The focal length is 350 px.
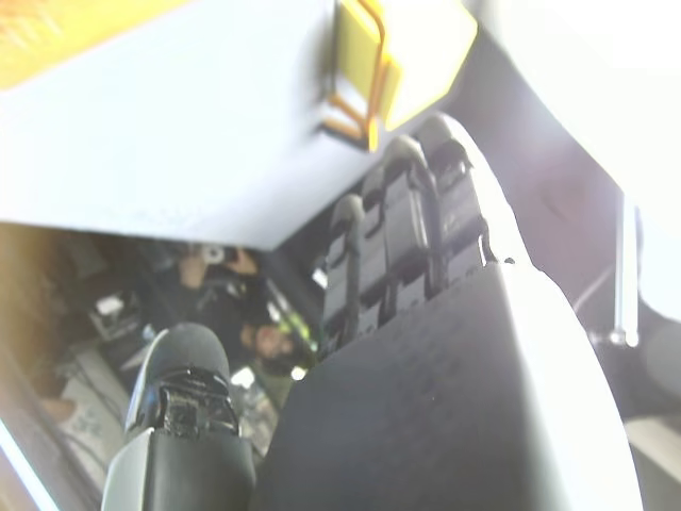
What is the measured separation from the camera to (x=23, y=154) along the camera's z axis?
10.23 inches

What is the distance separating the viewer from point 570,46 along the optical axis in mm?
474

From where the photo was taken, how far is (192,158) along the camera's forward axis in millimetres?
404

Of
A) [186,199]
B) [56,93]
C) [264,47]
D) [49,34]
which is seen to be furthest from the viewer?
[186,199]

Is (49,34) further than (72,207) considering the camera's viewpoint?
No

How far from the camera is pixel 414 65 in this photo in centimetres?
34.9

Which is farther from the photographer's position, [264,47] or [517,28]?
[517,28]

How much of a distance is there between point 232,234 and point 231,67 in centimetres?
36.2

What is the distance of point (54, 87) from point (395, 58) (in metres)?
0.28

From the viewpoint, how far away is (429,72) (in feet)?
1.25

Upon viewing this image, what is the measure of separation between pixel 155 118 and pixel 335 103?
0.24 metres

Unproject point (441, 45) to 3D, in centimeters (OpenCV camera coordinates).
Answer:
(8.0, -23.5, 36.2)

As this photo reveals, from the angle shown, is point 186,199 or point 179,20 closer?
point 179,20

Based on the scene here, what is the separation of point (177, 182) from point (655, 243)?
2.367 ft

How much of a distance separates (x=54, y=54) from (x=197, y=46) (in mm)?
180

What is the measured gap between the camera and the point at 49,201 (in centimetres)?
31.2

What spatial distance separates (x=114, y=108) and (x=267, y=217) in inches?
16.33

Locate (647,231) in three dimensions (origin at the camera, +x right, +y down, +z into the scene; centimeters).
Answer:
(46.7, -6.7, 57.2)

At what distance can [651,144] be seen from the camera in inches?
18.91

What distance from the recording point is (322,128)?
547 mm

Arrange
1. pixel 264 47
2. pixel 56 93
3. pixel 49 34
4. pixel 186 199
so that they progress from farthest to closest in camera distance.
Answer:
1. pixel 186 199
2. pixel 264 47
3. pixel 56 93
4. pixel 49 34

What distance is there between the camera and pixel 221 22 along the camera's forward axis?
0.28 m

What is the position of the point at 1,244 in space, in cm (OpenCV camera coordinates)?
(-115.3, -8.8, 108.2)
